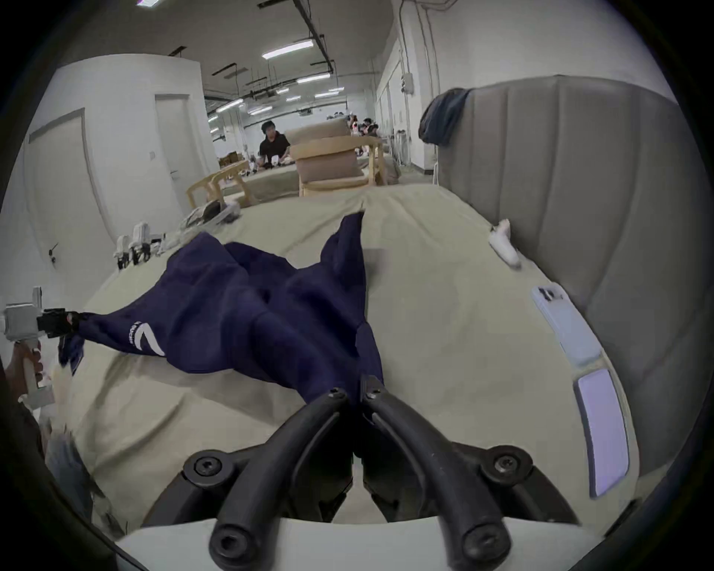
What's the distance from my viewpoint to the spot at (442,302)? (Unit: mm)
287 millimetres
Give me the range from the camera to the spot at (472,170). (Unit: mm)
499 millimetres
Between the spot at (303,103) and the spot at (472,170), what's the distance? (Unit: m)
7.816 metres
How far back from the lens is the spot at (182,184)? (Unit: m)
2.137 metres
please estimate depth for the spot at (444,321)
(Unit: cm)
26.0 centimetres
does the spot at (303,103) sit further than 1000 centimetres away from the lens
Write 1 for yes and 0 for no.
0
